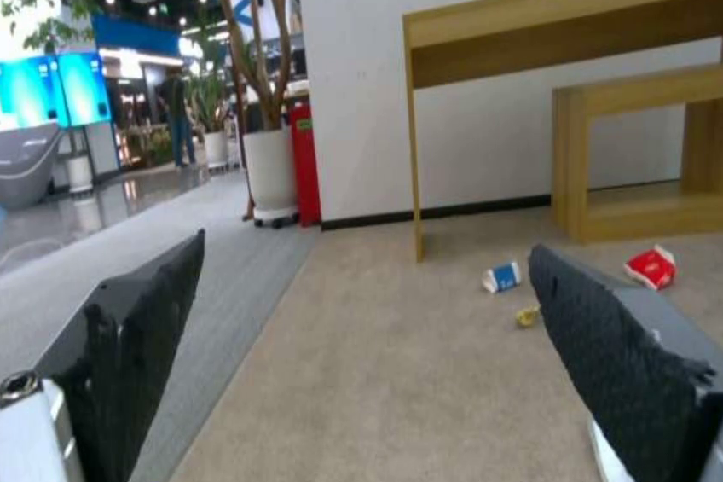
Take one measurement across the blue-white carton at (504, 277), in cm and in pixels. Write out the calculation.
Physical size ≈ 12.1 cm
Edge pixels: (481, 284), (519, 273)
Apparent size = √((519 − 481)² + (284 − 273)²) = 40 px
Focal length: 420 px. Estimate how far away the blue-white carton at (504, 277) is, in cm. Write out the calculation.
Distance from the camera = focal length × physical size ÷ apparent size = 420 × 12.1 ÷ 40 = 127.0 cm
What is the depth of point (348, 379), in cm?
101.3
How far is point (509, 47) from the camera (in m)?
1.724
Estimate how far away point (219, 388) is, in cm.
108.8
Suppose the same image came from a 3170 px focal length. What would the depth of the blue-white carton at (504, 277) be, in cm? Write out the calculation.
Distance from the camera = focal length × physical size ÷ apparent size = 3170 × 12.1 ÷ 40 = 958.9 cm
